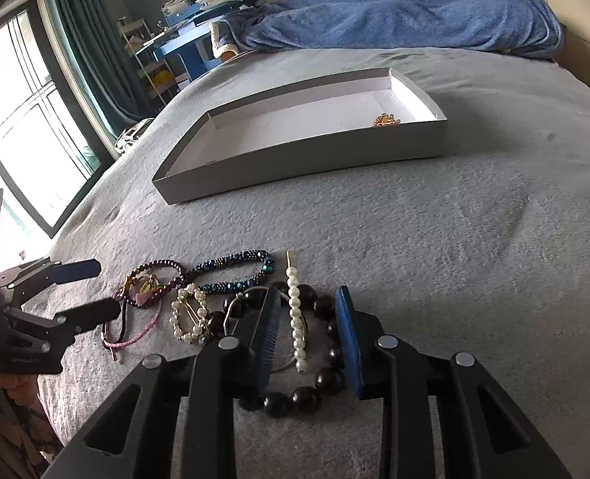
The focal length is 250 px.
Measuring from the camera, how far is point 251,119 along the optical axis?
0.349m

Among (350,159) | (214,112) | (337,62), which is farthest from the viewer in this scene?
(337,62)

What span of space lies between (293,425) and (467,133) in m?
0.293

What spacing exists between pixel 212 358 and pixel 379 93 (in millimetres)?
364

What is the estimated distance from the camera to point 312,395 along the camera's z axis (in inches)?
4.05

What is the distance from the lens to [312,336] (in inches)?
5.17

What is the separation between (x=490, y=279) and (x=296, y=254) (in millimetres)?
127

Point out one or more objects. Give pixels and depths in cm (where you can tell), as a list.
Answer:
- window [23, 119]
- black bead bracelet [304, 396]
- pearl hair pin [295, 317]: 12.8 cm

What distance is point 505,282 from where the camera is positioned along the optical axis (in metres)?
0.111

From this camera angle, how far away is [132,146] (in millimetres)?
470

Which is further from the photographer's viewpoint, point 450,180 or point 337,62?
point 337,62

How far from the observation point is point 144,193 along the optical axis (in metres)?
0.310

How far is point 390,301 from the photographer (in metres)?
0.131

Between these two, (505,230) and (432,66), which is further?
(432,66)

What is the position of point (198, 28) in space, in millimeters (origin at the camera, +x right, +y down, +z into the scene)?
(-590, -1233, 1027)

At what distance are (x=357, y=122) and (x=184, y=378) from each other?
0.285m

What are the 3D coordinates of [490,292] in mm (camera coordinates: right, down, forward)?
(111, 31, 112)

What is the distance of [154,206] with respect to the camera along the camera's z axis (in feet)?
0.906
